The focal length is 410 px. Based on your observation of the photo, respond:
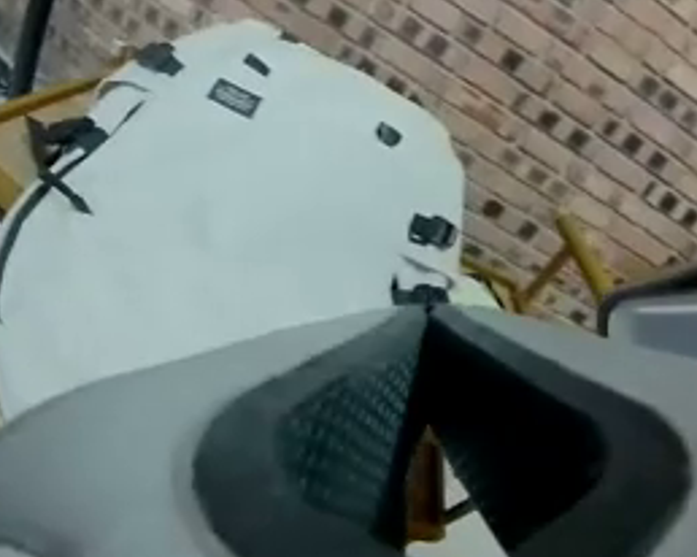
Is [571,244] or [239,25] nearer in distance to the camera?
[239,25]

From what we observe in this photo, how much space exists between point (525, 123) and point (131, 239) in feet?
2.462

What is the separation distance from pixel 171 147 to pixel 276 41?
21.2cm

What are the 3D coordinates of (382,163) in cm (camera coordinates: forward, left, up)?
(40.3, -3.2, 11.4)

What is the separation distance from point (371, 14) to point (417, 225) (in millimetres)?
527

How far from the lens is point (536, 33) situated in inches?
24.82

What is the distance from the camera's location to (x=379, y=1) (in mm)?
679

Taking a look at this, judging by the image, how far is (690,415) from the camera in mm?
49

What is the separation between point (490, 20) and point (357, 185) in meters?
0.543

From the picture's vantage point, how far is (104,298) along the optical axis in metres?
0.259

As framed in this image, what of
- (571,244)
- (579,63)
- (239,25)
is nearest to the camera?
(239,25)

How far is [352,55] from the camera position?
0.762 meters

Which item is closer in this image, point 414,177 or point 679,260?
point 414,177

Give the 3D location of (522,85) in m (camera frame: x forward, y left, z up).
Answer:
(0.700, -0.348, 0.372)

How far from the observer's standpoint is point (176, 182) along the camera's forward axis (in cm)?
30.2

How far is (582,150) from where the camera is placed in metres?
0.745

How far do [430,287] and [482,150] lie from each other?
0.515 metres

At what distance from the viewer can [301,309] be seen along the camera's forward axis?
323 mm

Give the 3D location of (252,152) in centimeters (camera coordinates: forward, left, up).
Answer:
(33.6, 8.3, 10.1)

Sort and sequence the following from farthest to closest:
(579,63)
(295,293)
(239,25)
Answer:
(579,63) → (239,25) → (295,293)

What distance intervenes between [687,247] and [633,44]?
53.3 centimetres

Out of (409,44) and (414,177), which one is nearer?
(414,177)

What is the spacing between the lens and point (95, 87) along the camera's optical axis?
1.417 ft
